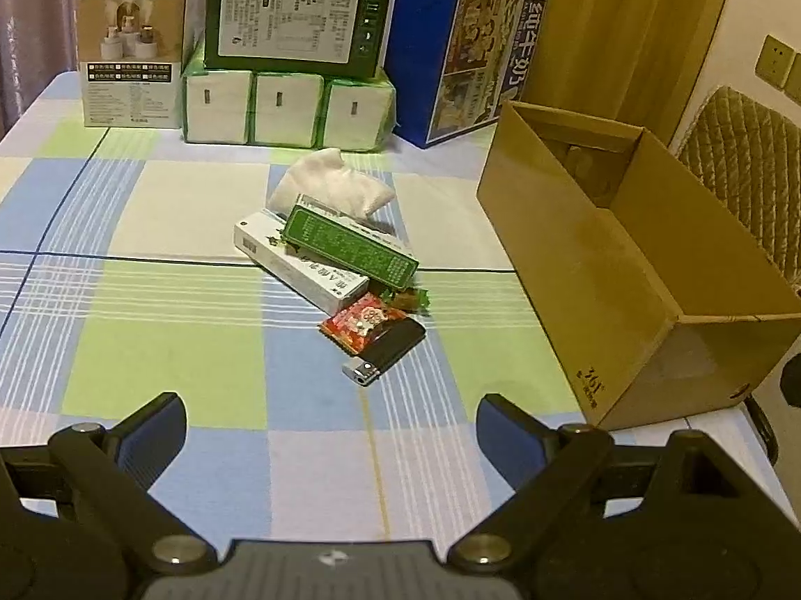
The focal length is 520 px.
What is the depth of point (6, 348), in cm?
34.8
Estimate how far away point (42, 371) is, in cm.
34.1
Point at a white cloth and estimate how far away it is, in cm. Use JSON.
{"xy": [320, 176], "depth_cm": 47.9}
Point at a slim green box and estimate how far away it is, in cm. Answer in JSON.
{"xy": [313, 226], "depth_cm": 42.2}
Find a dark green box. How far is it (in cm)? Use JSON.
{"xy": [285, 6], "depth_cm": 51.4}
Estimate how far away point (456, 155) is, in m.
0.678
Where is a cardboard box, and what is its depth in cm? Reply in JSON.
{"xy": [665, 311], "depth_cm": 29.0}
